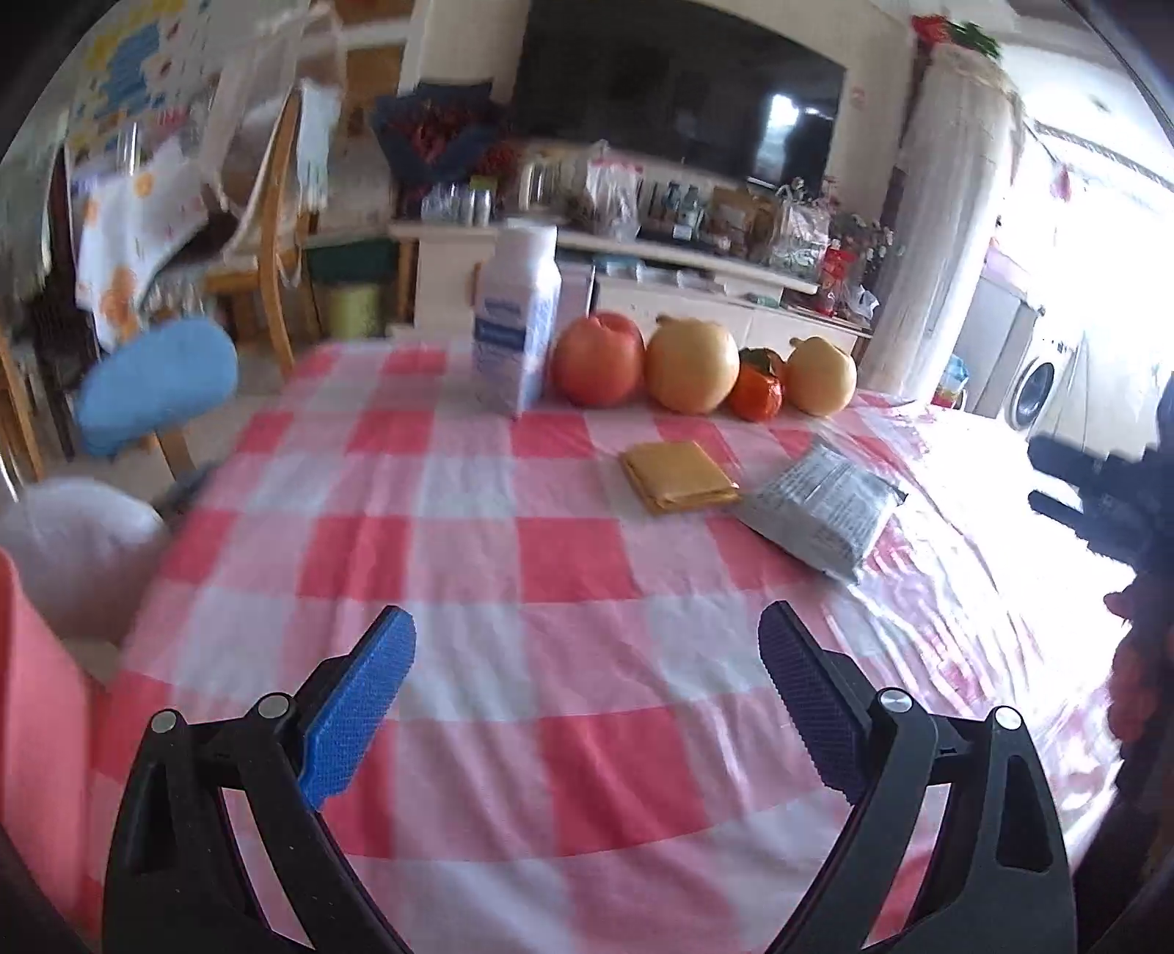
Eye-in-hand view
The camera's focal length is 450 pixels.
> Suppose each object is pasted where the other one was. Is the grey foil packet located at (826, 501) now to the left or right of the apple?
left
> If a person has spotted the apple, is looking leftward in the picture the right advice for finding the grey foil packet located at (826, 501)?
no
